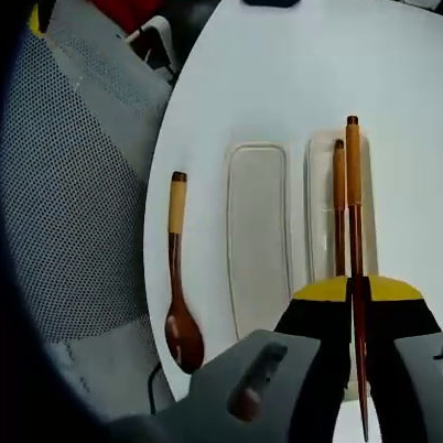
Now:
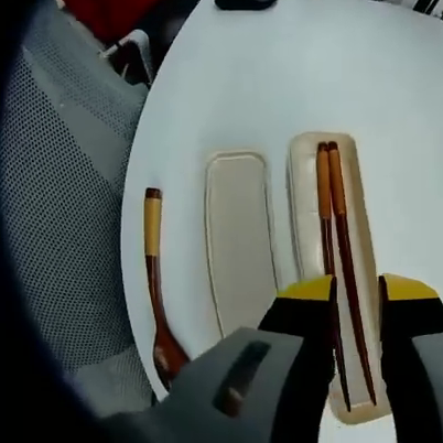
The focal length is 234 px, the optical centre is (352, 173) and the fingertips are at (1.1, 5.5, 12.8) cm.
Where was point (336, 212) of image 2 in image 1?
[350, 206]
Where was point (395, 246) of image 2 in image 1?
[400, 243]
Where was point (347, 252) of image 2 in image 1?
[357, 247]
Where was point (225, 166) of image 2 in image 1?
[247, 157]
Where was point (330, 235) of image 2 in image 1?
[342, 228]
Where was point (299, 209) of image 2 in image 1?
[313, 202]
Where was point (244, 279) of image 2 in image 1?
[258, 262]
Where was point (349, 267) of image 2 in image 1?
[358, 260]
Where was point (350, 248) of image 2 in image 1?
[361, 242]
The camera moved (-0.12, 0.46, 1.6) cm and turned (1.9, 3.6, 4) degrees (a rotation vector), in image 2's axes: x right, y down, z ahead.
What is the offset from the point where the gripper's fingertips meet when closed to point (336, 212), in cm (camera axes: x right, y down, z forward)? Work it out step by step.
Same point in image 1: (350, 206)
Lens distortion: small
With the camera's turn undone = (350, 206) rotated by (-1.9, -3.6, -4) degrees = (338, 215)
Parallax in y = 215 - 212 = 3 px, too small to triangulate
Estimated depth ≈ 17.5 cm
Right of the camera = (x - centre x) × depth / focal length = (336 - 352) × 17.5 / 234 = -1.2 cm
Down from the camera = (y - centre y) × depth / focal length = (212 - 173) × 17.5 / 234 = 2.9 cm
From the fingertips = (right, down, depth) - fingertips = (-1.2, 2.9, 17.5) - (1.1, 5.5, 12.8) = (-2.3, -2.6, 4.7) cm
Would the fingertips close on that exact spot? no
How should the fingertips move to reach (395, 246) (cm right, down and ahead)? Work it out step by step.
Same point in image 1: (400, 243)
Lens distortion: small
With the camera's turn undone = (400, 243) rotated by (-1.9, -3.6, -4) degrees = (390, 248)
Parallax in x = 390 - 395 = -5 px, too small to triangulate
Estimated depth ≈ 18.6 cm
Right of the camera ≈ 3.5 cm
Down from the camera ≈ 6.1 cm
From the fingertips = (right, down, depth) - fingertips = (3.5, 6.1, 18.6) - (1.1, 5.5, 12.8) = (2.4, 0.6, 5.8) cm
Would the fingertips close on that exact spot? no
